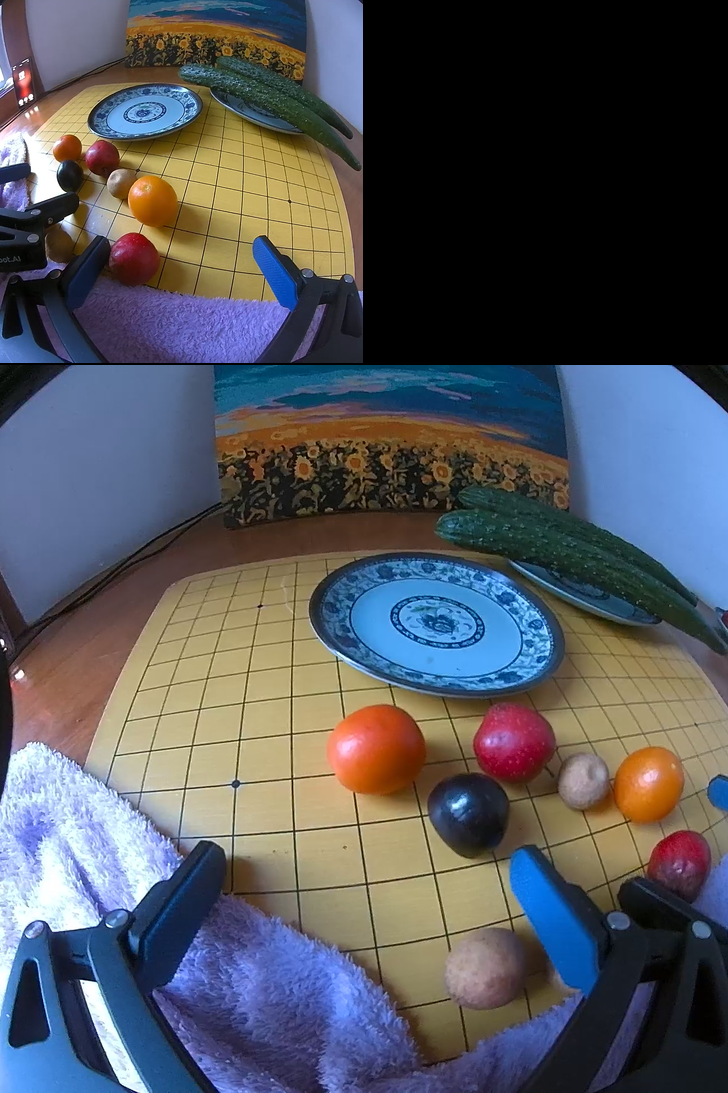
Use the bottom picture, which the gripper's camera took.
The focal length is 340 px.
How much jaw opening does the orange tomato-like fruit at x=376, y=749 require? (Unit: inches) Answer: 1.3
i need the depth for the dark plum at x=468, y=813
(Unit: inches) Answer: 3.9
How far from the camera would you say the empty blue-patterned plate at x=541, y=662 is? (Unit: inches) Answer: 6.3
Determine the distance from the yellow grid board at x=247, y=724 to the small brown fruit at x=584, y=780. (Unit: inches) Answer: 5.6
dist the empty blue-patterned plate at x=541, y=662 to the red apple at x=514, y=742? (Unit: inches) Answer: 3.0
